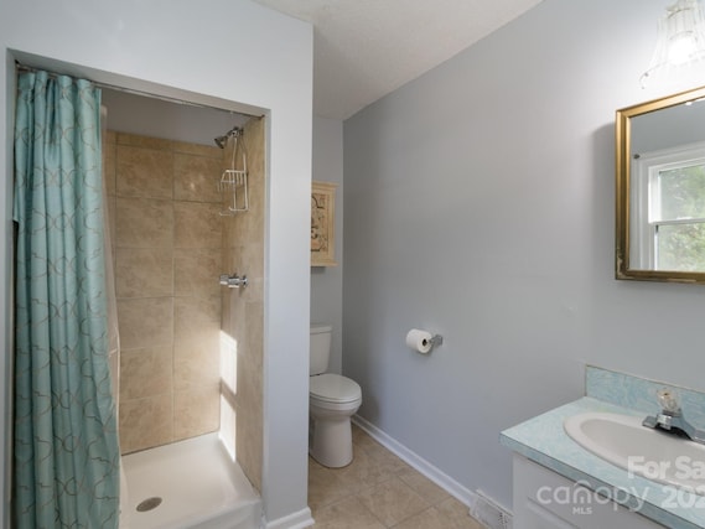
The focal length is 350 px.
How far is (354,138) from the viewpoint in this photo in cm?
287

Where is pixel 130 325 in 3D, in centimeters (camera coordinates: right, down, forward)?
(-136, 37, 220)

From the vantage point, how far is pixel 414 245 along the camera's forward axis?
2295mm

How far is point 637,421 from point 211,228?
8.00 ft

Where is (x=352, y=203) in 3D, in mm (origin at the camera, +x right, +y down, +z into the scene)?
(2, -500, 2907)

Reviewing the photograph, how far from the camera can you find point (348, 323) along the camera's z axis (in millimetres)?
2952

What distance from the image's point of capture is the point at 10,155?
1247mm

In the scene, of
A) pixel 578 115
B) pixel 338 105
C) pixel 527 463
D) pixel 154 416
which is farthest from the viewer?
pixel 338 105

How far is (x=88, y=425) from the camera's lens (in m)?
1.41

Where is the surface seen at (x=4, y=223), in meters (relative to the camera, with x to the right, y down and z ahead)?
(-1.16, -0.14, 1.21)

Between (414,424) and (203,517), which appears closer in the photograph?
(203,517)

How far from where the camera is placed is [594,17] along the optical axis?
140 centimetres

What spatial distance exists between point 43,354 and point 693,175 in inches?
92.1

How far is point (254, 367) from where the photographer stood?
6.00ft

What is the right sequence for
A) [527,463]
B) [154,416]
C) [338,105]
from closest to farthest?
[527,463], [154,416], [338,105]

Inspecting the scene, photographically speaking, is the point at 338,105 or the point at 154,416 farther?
the point at 338,105

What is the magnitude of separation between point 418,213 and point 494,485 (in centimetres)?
155

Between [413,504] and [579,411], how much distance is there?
1.11 m

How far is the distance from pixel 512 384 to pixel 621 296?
2.12 feet

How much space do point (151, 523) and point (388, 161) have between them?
7.94 ft

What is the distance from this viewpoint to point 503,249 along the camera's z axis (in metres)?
1.76

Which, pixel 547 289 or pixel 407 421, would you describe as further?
pixel 407 421

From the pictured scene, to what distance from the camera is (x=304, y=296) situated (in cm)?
175
